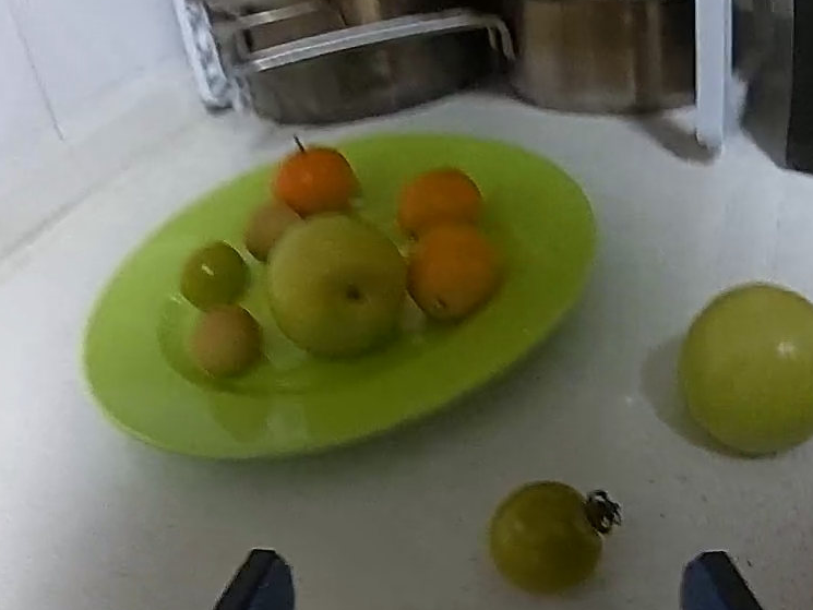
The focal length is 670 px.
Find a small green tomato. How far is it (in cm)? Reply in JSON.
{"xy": [549, 536], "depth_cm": 15.8}
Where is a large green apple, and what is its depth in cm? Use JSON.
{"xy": [760, 369], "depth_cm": 17.1}
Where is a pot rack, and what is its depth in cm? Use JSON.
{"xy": [450, 3], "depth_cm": 39.5}
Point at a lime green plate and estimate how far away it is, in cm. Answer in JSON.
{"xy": [527, 255], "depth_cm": 26.0}
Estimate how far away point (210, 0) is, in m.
0.38
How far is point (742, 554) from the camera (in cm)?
17.1
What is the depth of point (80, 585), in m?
0.19
